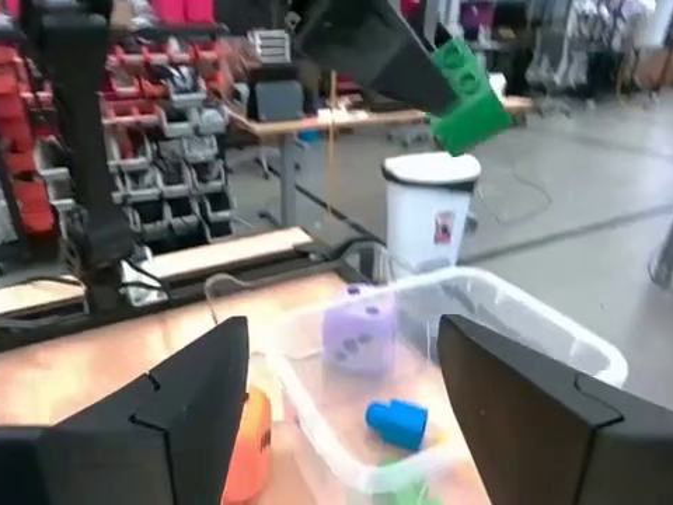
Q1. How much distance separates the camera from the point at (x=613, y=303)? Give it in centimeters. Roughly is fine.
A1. 232 centimeters.

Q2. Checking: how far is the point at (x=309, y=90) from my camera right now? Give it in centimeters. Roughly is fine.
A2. 235 centimeters.

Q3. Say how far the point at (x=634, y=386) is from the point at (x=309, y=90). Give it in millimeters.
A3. 1937 millimeters.

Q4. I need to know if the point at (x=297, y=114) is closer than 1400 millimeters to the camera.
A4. No.

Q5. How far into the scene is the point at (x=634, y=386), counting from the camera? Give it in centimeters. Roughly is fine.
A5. 180 centimeters.

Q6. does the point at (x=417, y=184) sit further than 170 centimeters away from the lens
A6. Yes.

